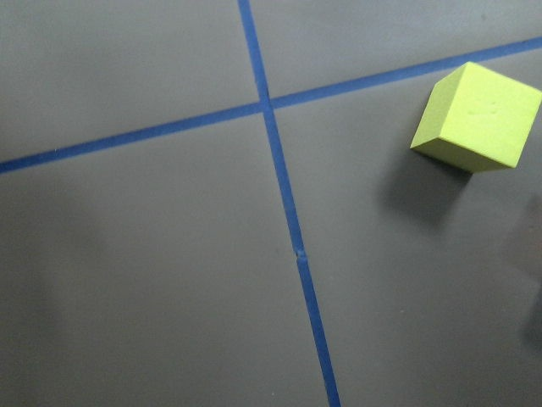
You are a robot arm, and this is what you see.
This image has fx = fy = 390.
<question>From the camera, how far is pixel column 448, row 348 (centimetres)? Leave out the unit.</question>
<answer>35.0</answer>
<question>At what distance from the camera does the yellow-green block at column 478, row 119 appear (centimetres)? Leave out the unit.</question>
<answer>28.9</answer>
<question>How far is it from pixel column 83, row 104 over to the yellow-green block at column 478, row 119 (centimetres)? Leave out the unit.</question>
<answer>32.4</answer>
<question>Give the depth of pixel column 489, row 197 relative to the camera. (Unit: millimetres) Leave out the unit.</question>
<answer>349</answer>
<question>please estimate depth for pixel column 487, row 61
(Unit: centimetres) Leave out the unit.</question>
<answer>34.8</answer>
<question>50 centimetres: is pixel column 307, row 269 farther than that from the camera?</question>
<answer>no</answer>
